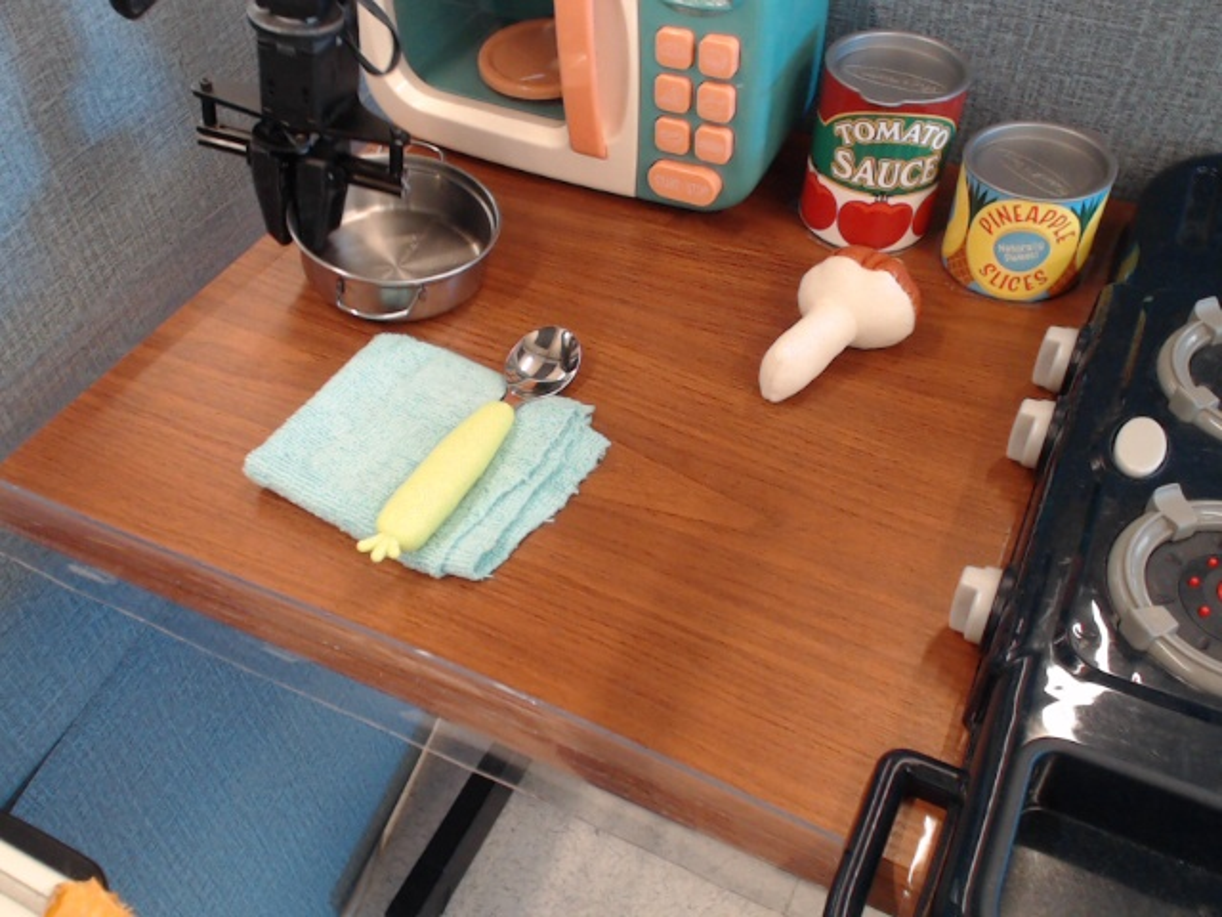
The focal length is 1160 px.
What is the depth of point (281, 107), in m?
0.51
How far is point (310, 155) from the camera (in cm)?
53.3
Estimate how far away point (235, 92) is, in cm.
53.0
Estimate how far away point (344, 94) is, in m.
0.53
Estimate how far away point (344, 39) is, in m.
0.52
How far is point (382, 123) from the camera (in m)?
0.53
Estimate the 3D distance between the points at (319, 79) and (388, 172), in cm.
5.0
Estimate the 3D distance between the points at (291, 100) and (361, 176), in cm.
4.5
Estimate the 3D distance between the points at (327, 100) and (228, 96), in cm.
4.9
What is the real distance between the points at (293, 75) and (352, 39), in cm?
3.8
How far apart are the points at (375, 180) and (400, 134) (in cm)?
2.5
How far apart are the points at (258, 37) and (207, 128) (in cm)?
6.4
